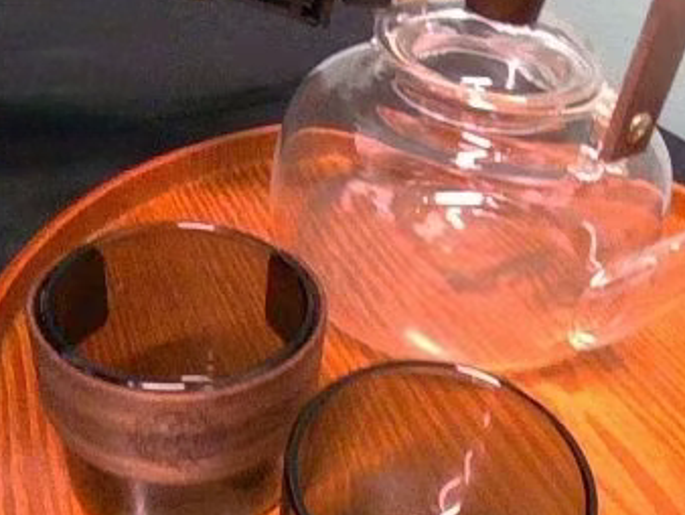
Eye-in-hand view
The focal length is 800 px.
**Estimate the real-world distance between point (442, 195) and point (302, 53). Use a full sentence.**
In the real scene, point (442, 195) and point (302, 53) are separated by 29.1 cm, point to point.

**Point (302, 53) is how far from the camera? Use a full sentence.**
Point (302, 53) appears at a camera distance of 50.8 cm.

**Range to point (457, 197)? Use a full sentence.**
Relative to the camera, point (457, 197) sits at a depth of 24.1 cm.

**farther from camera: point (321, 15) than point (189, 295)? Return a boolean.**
true

